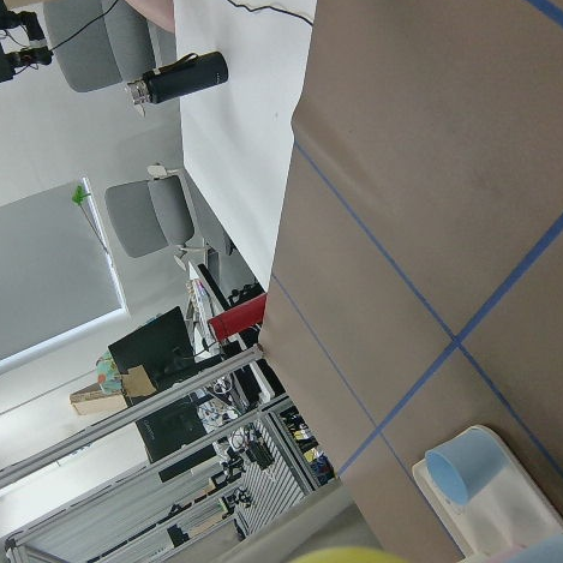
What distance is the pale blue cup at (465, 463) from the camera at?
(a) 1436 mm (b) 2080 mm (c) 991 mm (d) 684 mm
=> (d)
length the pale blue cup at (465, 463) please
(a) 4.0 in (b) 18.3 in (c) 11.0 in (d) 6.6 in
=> (a)
